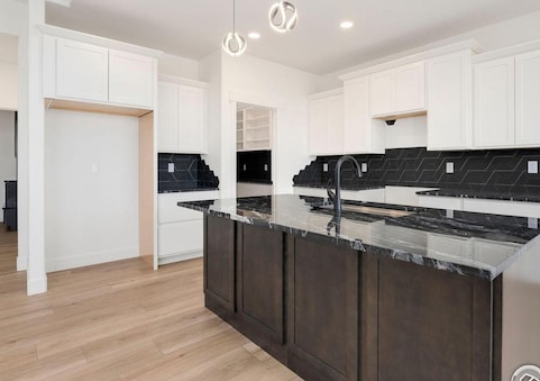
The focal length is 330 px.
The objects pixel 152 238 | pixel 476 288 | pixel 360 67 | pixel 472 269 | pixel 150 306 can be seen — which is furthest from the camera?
pixel 360 67

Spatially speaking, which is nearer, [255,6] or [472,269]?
[472,269]

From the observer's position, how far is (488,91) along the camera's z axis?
130 inches

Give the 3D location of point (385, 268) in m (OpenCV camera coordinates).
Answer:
(0.49, 0.33, 1.39)

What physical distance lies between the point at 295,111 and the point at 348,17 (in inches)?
78.1

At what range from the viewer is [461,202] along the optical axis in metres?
3.29

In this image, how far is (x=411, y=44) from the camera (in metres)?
4.19

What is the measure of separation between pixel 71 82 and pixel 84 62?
255 mm

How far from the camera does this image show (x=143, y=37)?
14.0 feet

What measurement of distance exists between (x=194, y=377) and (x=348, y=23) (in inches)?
144

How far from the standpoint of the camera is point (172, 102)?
4.46 m

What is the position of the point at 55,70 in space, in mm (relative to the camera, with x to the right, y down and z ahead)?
(-2064, -1169, 3319)

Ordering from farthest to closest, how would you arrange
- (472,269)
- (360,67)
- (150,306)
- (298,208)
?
(360,67), (150,306), (298,208), (472,269)

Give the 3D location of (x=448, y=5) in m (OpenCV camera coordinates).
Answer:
(1.80, -1.86, 3.18)

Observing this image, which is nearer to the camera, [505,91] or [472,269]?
[472,269]

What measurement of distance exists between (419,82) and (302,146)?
6.98 ft

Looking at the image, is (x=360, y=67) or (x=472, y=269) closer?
(x=472, y=269)

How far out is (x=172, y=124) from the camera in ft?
14.7

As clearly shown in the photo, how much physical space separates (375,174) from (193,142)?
2.71 m

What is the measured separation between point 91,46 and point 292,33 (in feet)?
7.22

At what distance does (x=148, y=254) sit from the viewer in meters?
4.24

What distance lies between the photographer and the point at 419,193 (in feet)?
12.0

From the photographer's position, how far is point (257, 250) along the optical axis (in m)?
2.17
